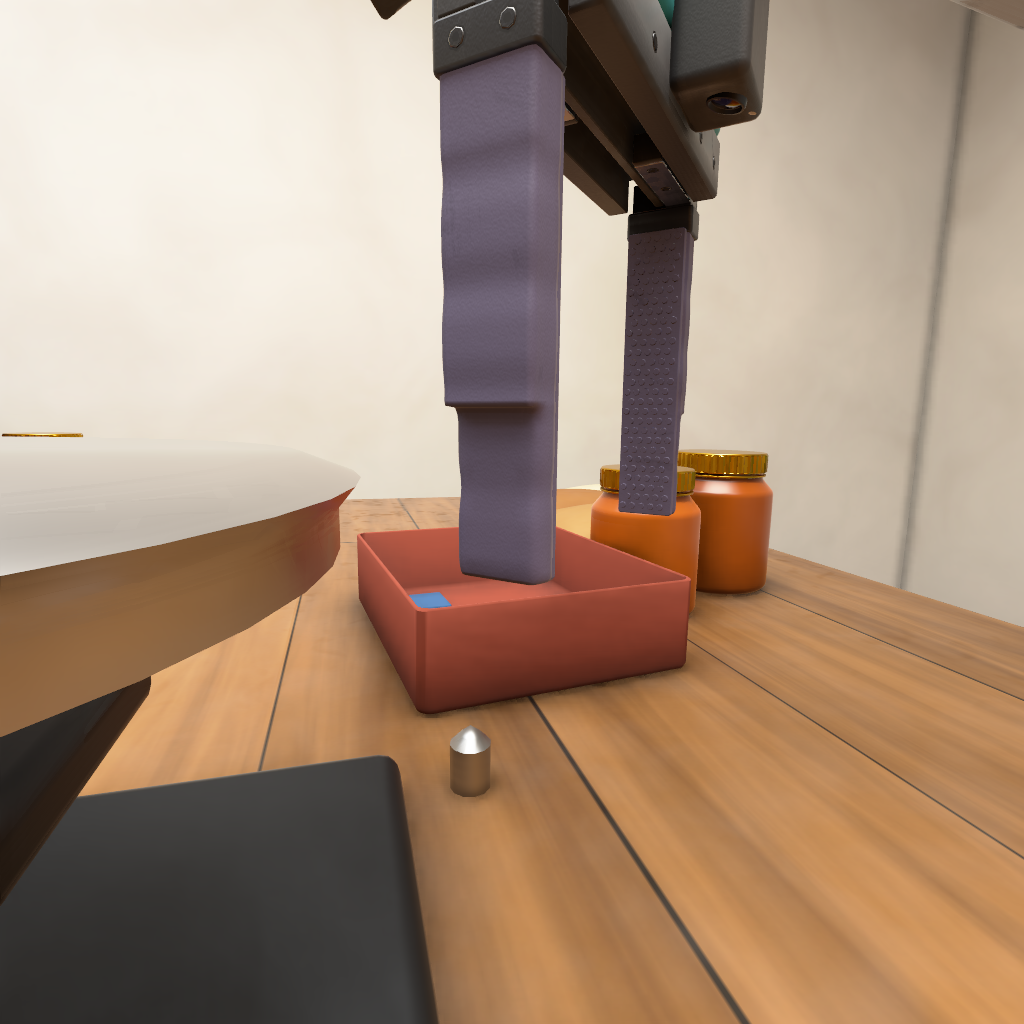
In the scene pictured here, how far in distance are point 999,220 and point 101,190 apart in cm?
208.6

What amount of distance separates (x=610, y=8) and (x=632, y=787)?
0.266m

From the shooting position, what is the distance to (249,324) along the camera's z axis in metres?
1.212

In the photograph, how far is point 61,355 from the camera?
3.714 feet

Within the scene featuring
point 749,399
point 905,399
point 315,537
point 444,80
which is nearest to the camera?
point 315,537

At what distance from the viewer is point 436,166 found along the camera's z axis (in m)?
1.263

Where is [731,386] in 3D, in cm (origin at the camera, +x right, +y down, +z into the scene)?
(58.0, -33.2, 154.5)

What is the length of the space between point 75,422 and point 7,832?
1353 millimetres

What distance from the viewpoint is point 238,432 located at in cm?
123.8

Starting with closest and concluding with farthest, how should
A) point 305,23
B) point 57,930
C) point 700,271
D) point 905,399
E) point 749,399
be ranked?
point 57,930
point 305,23
point 700,271
point 749,399
point 905,399

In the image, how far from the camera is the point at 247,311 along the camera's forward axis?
120.7cm

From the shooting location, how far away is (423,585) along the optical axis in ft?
1.736

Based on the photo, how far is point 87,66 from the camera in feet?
3.523

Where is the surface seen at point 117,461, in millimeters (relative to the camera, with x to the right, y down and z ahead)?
(-57, -7, 85)

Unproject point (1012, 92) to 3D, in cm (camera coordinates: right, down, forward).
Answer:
(126.4, -105.9, 147.6)

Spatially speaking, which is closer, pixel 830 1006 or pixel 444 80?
pixel 444 80

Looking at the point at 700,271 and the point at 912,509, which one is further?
the point at 912,509

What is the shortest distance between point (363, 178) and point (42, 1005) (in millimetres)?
1376

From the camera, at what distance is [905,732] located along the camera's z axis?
0.305m

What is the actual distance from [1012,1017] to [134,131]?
60.53 inches

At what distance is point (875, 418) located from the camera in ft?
5.547

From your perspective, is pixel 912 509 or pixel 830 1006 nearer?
pixel 830 1006

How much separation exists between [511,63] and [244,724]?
306mm
